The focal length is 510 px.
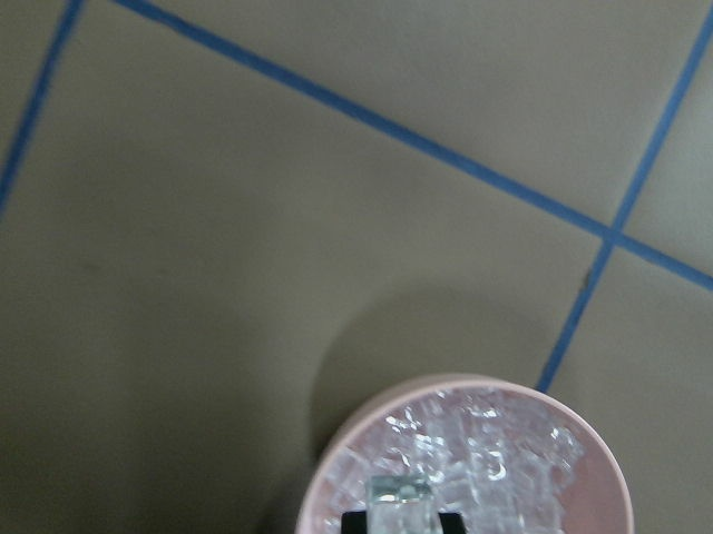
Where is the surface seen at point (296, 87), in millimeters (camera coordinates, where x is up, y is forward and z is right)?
(130, 375, -44)

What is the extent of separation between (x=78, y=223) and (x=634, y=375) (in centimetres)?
44.1

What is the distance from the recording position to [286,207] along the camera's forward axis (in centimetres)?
38.2

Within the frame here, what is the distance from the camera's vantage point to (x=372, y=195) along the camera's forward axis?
0.386 meters

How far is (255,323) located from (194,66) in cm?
19.2

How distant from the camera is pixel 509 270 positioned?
39.7 cm

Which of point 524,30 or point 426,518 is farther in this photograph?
point 524,30

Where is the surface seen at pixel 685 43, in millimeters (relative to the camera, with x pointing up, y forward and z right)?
(169, 391, 250)

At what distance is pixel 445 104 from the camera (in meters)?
0.383

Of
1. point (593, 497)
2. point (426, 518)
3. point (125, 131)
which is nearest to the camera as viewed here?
point (426, 518)

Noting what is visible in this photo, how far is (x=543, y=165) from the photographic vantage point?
392 mm

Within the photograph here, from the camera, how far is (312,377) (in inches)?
15.51

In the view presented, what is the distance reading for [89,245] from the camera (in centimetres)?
37.5

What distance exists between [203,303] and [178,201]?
77 millimetres

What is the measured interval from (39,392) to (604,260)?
440 mm

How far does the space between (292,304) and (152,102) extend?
177 millimetres

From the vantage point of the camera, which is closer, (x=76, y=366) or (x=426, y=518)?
(x=426, y=518)

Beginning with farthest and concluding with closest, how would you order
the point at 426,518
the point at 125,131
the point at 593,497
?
1. the point at 125,131
2. the point at 593,497
3. the point at 426,518

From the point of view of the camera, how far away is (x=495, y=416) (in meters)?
0.345

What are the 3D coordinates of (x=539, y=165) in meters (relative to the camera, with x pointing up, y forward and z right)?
(0.076, 0.391, 0.138)

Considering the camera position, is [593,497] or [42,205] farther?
[42,205]

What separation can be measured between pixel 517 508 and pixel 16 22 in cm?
48.3

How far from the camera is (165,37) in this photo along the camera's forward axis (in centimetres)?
36.5
